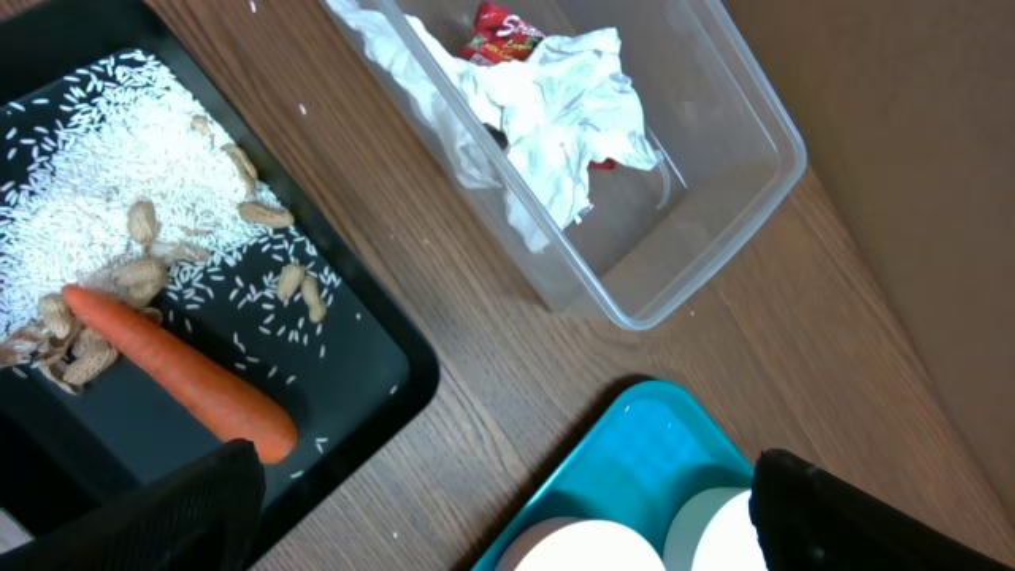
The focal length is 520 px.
Operator: Looking at the carrot at (230, 406), how wide is it? Roughly is fine.
Robot: 0.02 metres
